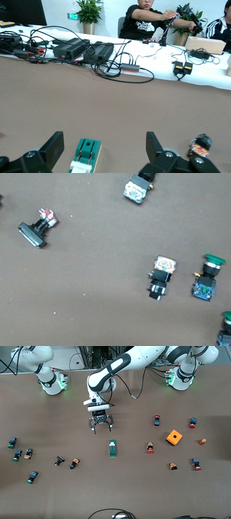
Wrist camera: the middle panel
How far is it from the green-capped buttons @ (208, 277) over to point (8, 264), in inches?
14.6

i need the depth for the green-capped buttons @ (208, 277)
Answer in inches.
21.7

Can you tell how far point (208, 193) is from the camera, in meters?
0.560

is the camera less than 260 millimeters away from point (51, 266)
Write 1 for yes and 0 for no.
0

